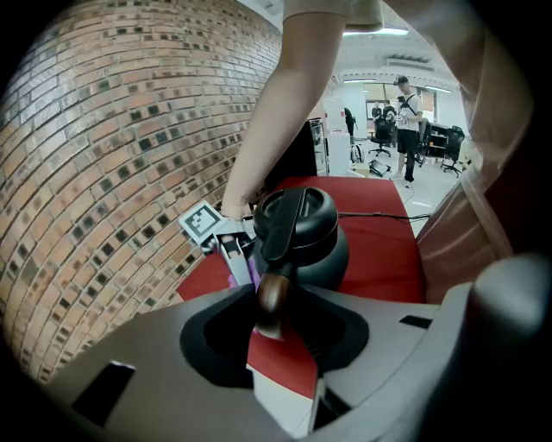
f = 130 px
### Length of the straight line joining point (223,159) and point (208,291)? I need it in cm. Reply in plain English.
The segment joining point (223,159) and point (208,291) has a length of 65.5 centimetres.

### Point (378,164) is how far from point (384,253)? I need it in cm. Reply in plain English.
The distance of point (384,253) from point (378,164) is about 360.7 centimetres.

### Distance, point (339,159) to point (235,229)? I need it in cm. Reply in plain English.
Measured in 3D, the distance from point (339,159) to point (235,229) is 181.2 centimetres.

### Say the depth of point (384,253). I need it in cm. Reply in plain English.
Point (384,253) lies at roughly 26.2 centimetres from the camera.

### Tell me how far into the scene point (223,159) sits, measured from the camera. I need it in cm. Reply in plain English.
Point (223,159) appears at a camera distance of 67.9 centimetres.

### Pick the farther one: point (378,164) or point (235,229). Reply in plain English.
For point (378,164) versus point (235,229), the deeper object is point (378,164).

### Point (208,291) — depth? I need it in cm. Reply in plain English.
From the look of it, point (208,291) is 30.3 centimetres from the camera.

